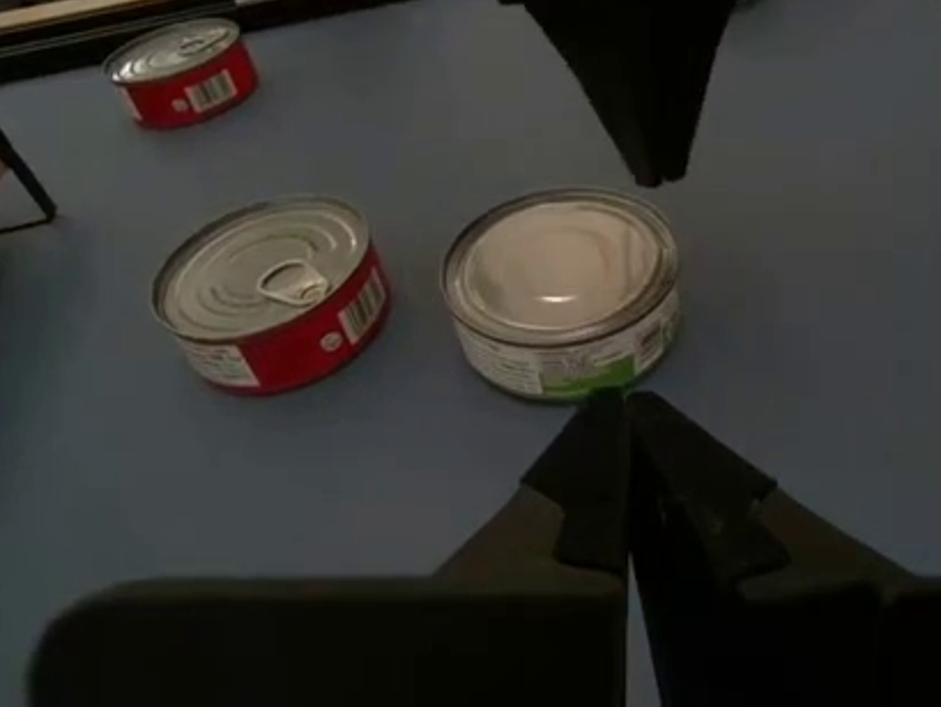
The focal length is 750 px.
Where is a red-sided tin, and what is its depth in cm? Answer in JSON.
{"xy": [272, 284], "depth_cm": 29.1}
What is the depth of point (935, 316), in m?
0.271
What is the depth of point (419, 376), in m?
0.284
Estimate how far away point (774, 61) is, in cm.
42.1
